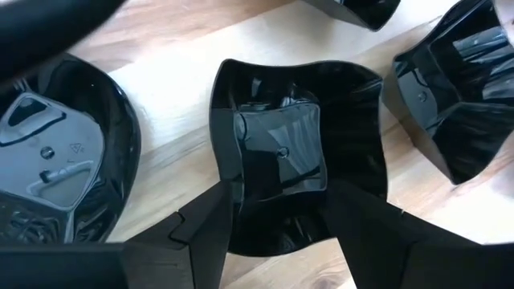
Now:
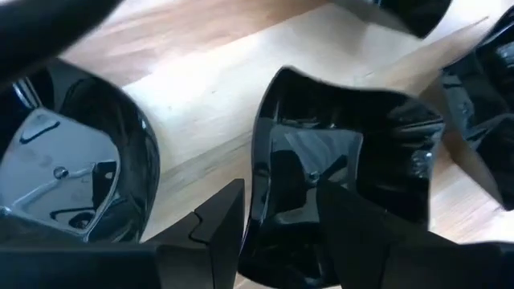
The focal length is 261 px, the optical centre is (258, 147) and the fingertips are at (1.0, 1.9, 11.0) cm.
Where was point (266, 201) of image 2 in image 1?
[242, 183]
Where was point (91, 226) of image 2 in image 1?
[76, 203]
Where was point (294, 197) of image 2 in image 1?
[268, 174]
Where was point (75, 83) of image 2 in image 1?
[59, 65]
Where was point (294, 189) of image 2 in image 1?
[267, 167]
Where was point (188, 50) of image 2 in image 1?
[168, 41]
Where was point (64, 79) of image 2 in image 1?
[49, 63]
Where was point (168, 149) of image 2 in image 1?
[149, 132]
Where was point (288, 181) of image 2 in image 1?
[259, 162]
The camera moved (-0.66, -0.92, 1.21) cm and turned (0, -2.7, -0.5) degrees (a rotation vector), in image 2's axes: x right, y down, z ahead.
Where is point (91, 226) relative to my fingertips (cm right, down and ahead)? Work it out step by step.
Same point in image 1: (76, 203)
Lens distortion: small
Corrected for the turn = (76, 203) rotated by (0, 2.7, 0.5) degrees = (93, 200)
Shift in y = 200 − 226 = -26 px
Pixels from centre = 200 − 147 = 53 px
Depth = (focal length × move down − pixels from centre × move ahead) / shift = (261 × (-0.92) − 53 × 1.21) / (-26) = (-240.12 − 64.13) / (-26) = -304.25 / (-26) = 11.7 cm
Right of the camera = (x − centre x) × depth / focal length = (91 − 258) × 11.7 / 261 = -7.5 cm
Down from the camera = (y − centre y) × depth / focal length = (226 − 147) × 11.7 / 261 = 3.5 cm
From the fingertips = (right, down, depth) − fingertips = (-7.5, 3.5, 11.7) − (1.0, 1.9, 11.0) = (-8.5, 1.6, 0.7) cm
If I closed now, would that point be between the fingertips? no
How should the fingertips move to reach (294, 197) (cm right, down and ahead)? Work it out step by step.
Same point in image 1: (268, 174)
Lens distortion: small
Corrected for the turn = (268, 174) rotated by (0, 2.7, 0.5) degrees = (280, 174)
Shift in y = 174 − 197 = -23 px
Pixels from centre = 174 − 147 = 27 px
Depth = (focal length × move down − pixels from centre × move ahead) / shift = (261 × (-0.92) − 27 × 1.21) / (-23) = (-240.12 − 32.67) / (-23) = -272.79 / (-23) = 11.9 cm
Right of the camera = (x − centre x) × depth / focal length = (294 − 258) × 11.9 / 261 = 1.6 cm
Down from the camera = (y − centre y) × depth / focal length = (197 − 147) × 11.9 / 261 = 2.3 cm
From the fingertips = (right, down, depth) − fingertips = (1.6, 2.3, 11.9) − (1.0, 1.9, 11.0) = (0.6, 0.4, 0.9) cm
If I closed now, would that point be between the fingertips? maybe
